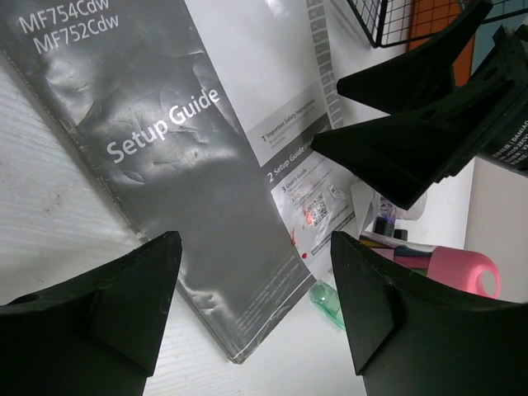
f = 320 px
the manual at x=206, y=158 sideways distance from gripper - left 28 millimeters
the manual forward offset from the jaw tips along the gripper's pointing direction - 55 millimeters
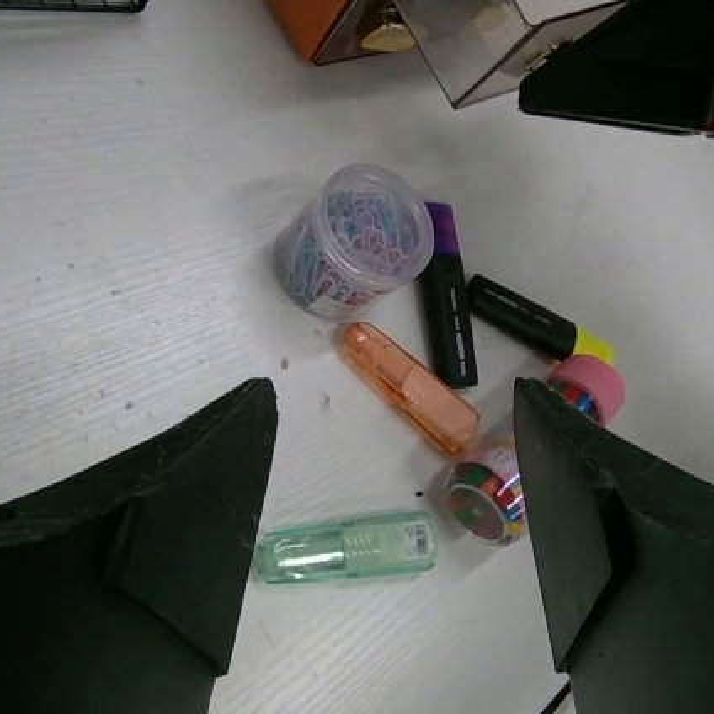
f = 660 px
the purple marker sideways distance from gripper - right 21 millimeters
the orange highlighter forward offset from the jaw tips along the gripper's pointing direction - 91 millimeters
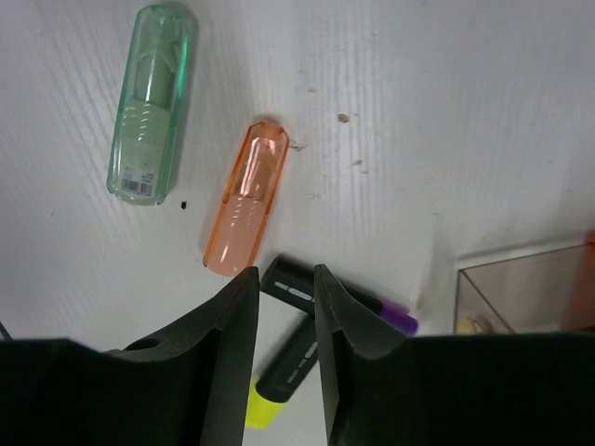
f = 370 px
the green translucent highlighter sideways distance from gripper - left 54 millimeters
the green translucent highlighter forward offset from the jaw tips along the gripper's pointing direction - 59 millimeters
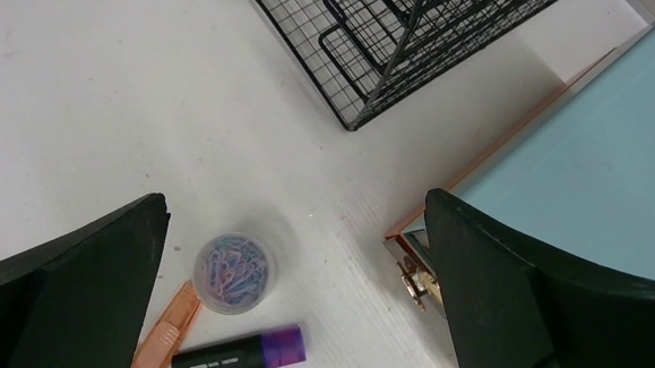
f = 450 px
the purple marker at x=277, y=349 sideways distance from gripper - left 21 millimeters
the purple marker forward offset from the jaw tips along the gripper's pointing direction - 19 millimeters
